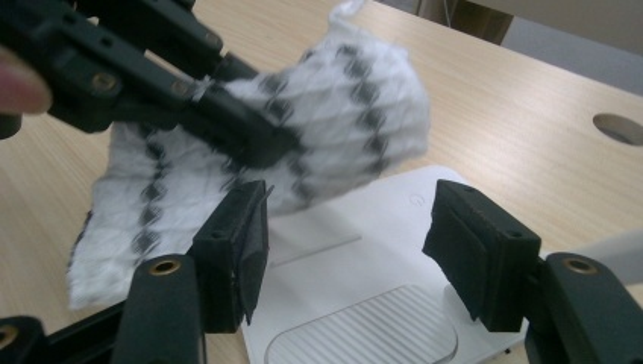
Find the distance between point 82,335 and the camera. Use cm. I'd estimate 6.2 cm.
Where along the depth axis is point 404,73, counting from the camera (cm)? Roughly 13.4 cm from the viewpoint.
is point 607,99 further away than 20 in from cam no
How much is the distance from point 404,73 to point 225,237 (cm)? I'd say 10.2 cm.
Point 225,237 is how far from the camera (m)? Around 0.067 m.
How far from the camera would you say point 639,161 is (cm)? It's roughly 28.1 cm from the lens.
